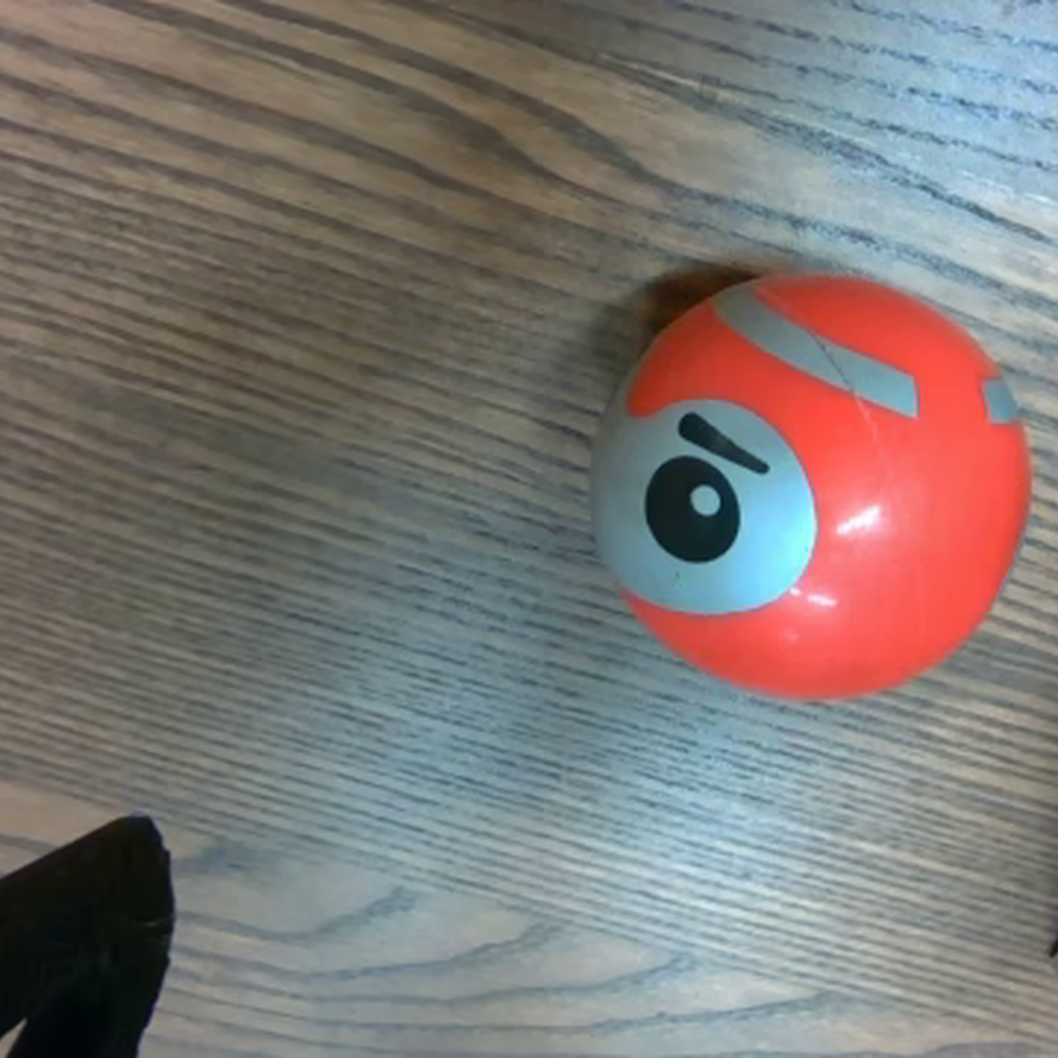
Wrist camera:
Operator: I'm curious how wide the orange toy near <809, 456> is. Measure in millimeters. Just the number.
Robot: 53
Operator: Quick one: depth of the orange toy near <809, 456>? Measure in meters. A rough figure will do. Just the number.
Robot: 0.11
